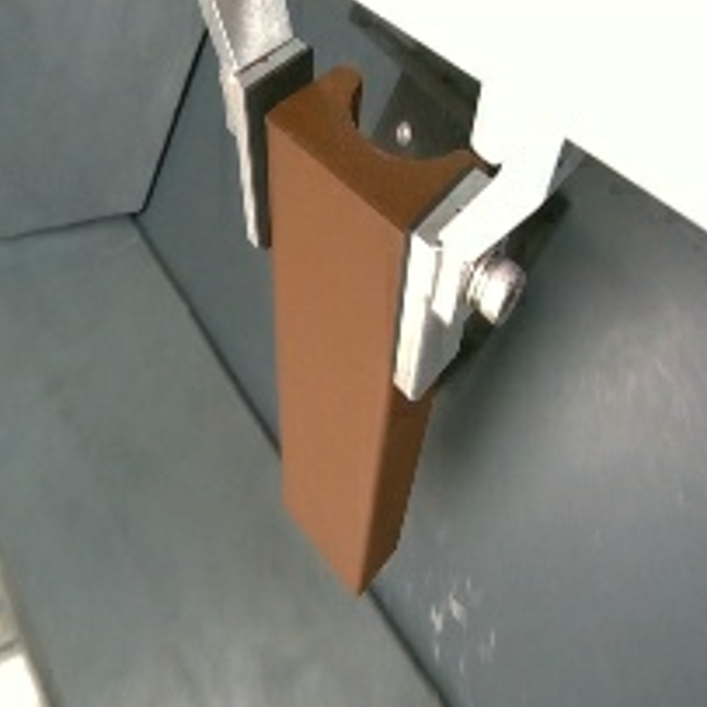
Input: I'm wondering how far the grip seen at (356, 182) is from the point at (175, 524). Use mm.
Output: 323 millimeters.
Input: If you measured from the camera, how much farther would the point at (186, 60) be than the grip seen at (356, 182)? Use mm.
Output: 319 millimeters.
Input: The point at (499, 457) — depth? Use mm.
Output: 332 millimeters.
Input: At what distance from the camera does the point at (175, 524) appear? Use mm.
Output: 391 millimeters.
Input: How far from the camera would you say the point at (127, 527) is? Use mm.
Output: 390 millimeters.
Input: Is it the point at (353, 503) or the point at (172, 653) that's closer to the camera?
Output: The point at (353, 503).
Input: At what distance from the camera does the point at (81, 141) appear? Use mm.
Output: 459 millimeters.
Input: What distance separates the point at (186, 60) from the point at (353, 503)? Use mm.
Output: 360 millimeters.
